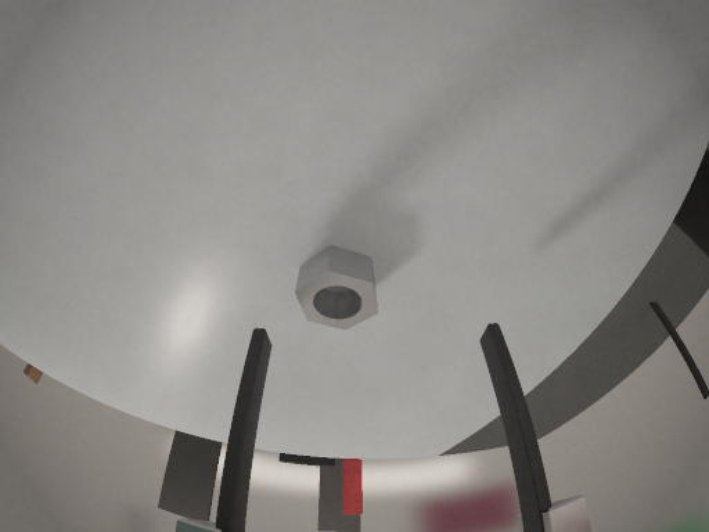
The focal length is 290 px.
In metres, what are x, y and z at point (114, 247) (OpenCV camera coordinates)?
(-0.132, -0.010, 0.119)

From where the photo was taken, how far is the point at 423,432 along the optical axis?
0.29 m

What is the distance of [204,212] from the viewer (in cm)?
11.0

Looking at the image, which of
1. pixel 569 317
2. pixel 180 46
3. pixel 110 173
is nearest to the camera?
pixel 180 46

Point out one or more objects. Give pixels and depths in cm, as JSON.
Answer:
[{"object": "nut", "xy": [333, 302], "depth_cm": 13.3}]

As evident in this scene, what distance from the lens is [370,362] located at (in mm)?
181

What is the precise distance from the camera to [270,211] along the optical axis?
11.0cm

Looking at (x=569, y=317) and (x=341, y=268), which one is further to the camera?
(x=569, y=317)

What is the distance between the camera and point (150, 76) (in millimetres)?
71

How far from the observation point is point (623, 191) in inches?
3.85

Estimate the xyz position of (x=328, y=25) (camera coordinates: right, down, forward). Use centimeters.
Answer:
(-0.8, -7.4, 6.7)

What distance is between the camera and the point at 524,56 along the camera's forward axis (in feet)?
0.23

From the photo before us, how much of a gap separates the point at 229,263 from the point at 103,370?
0.28 metres

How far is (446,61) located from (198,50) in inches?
3.27

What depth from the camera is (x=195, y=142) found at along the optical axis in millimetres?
90

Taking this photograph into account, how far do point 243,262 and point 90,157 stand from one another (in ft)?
0.31

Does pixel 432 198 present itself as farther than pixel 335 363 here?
No

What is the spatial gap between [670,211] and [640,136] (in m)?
0.07
